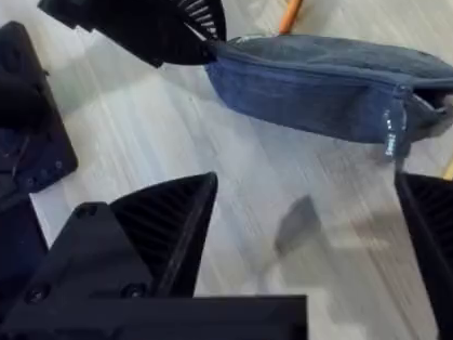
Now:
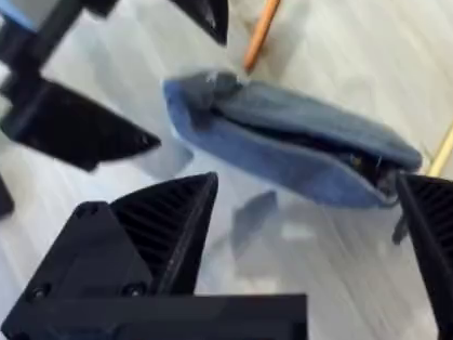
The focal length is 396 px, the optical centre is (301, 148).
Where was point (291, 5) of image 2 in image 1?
out of view
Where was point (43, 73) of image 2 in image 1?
[103, 45]
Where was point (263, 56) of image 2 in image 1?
[297, 24]
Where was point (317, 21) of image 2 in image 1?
out of view
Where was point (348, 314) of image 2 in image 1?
[374, 281]
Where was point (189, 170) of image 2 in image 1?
[225, 134]
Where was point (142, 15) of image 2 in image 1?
out of view
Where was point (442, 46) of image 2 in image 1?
out of view
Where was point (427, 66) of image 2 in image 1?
out of view
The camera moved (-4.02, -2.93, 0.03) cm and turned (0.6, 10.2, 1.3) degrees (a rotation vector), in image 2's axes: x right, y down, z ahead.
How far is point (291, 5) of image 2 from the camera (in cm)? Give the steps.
In image 1: out of view, so can't triangulate
Depth ≈ 40.9 cm
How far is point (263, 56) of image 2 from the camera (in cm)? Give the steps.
In image 1: (297, 24)
Lens distortion: small
Without the rotation = (297, 24) rotated by (-0.6, -10.2, -1.3) degrees = (223, 27)
Disparity in x = 223 - 263 = -40 px
Pixels from centre = 223 - 301 = -78 px
Depth = (focal length · move right - pixels from centre · move ahead) / disparity = (396 · (-4.02) - (-78) · 0.03) / (-40) = (-1591.92 - (-2.34)) / (-40) = -1589.58 / (-40) = 39.7 cm
